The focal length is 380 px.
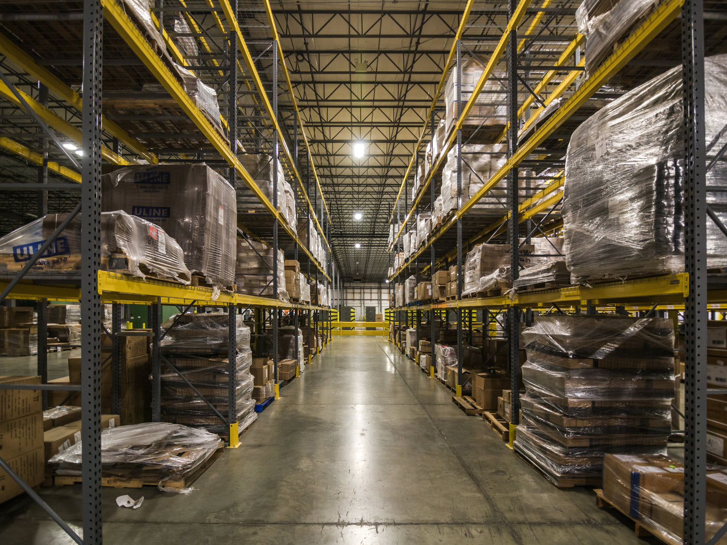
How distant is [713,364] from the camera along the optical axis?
10.5 feet

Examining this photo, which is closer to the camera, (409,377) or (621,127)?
(621,127)

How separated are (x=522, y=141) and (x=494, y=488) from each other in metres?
4.47

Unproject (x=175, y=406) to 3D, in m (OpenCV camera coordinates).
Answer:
(-2.39, 1.71, 4.90)

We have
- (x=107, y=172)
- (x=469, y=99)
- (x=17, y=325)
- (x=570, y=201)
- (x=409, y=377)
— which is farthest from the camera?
(x=17, y=325)

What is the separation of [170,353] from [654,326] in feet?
18.0

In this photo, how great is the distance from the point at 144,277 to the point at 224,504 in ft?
6.90

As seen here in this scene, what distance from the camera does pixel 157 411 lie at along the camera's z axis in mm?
4557

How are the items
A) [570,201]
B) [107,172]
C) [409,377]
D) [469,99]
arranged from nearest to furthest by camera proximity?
[570,201] < [107,172] < [469,99] < [409,377]

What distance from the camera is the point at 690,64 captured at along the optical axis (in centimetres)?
218

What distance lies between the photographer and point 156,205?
3.81m

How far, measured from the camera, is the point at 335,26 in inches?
414

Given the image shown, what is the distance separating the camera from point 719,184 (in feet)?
7.40

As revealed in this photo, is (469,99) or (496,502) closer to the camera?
(496,502)

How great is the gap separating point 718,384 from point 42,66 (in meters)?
6.35

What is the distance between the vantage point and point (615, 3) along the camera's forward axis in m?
3.26

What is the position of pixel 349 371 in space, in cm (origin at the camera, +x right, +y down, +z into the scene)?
(-39, 275, 1063)

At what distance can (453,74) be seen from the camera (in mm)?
7769

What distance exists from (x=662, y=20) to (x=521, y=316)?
24.2 feet

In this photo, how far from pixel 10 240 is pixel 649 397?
519cm

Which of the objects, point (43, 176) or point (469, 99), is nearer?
point (43, 176)

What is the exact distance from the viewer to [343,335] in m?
26.7

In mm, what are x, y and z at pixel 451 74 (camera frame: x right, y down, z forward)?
(1839, -4119, 7945)
